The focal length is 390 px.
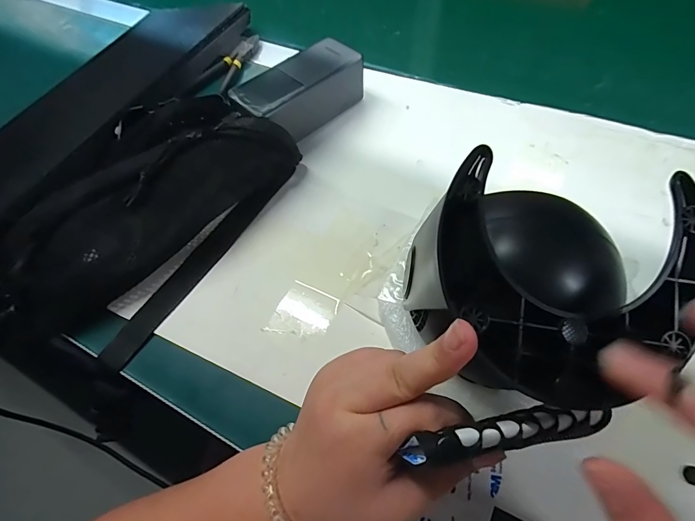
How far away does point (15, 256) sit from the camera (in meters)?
0.29

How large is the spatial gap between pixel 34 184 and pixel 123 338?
0.559 ft

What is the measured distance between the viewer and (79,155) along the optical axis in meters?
0.36

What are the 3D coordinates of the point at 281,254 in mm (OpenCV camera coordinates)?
(-57, -5, 329)

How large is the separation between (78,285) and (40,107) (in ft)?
0.76

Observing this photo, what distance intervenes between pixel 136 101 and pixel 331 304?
299 millimetres

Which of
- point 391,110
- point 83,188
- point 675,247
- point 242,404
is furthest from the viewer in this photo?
point 391,110

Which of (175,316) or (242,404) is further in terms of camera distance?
(175,316)

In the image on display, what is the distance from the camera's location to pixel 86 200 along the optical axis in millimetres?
307

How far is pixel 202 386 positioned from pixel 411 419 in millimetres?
185

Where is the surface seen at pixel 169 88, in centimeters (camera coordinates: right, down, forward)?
(-19.1, -18.4, 41.6)

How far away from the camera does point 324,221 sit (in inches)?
13.47

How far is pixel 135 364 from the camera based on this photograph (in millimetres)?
295

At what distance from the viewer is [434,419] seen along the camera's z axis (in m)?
0.16

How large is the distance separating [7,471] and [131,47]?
1.83 meters

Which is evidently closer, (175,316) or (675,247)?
(675,247)

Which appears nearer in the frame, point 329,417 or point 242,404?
point 329,417

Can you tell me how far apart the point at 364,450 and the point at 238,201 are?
0.817ft

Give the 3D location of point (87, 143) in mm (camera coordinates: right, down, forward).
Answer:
(-246, -111, 369)

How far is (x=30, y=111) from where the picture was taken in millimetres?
402

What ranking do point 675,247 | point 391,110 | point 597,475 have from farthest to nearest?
point 391,110 → point 675,247 → point 597,475

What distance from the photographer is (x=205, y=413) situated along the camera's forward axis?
0.908ft

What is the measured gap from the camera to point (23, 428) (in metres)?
1.48
